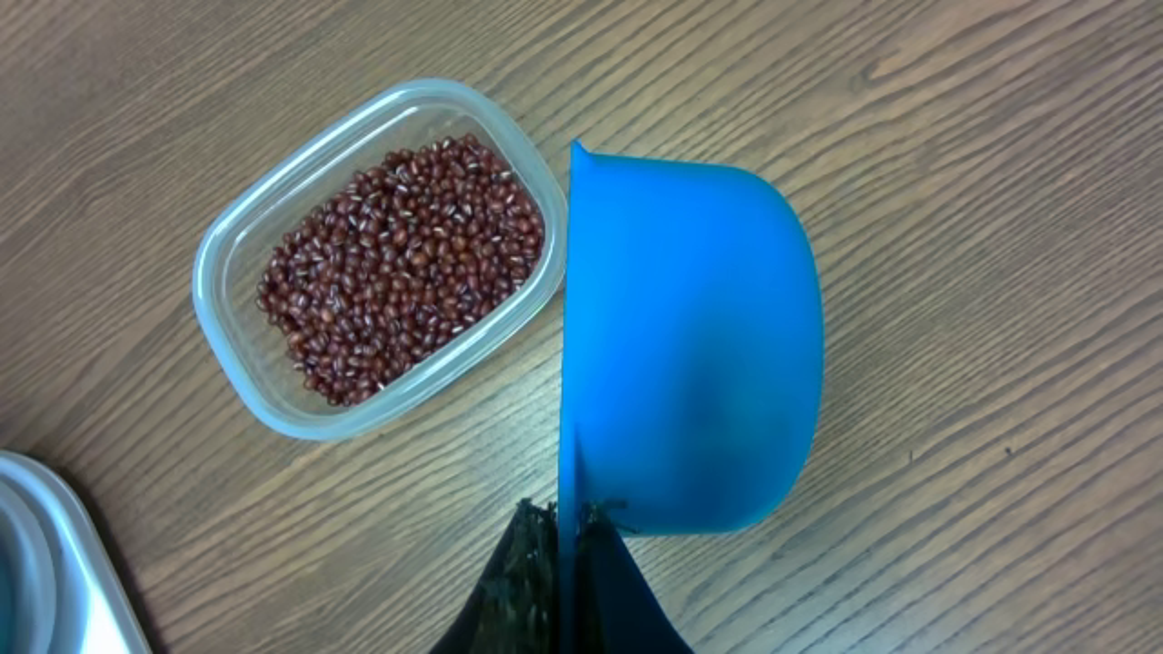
In camera coordinates, the bowl @ (426, 109) has a depth of 25.9cm.
The bowl @ (426, 109) has a width of 16.1cm.
